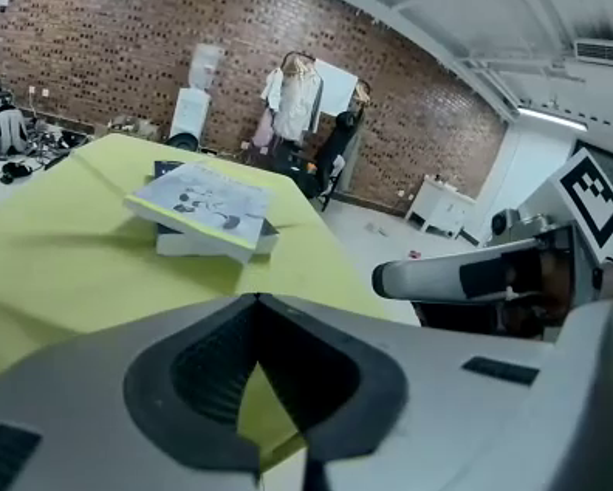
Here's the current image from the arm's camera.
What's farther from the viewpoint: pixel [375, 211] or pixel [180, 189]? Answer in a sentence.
From the camera's viewpoint, the farther of pixel [375, 211] and pixel [180, 189] is pixel [375, 211].
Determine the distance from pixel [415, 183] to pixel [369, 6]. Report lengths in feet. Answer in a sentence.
The distance of pixel [415, 183] from pixel [369, 6] is about 8.8 feet.
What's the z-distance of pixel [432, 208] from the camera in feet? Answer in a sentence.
The z-distance from the camera to pixel [432, 208] is 11.9 feet.
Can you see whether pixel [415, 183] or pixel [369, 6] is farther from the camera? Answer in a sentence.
Between pixel [415, 183] and pixel [369, 6], the greater distance from the camera belongs to pixel [415, 183].
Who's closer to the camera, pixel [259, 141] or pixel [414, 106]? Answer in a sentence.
Comparing pixel [259, 141] with pixel [414, 106], the nearer to the camera is pixel [259, 141].
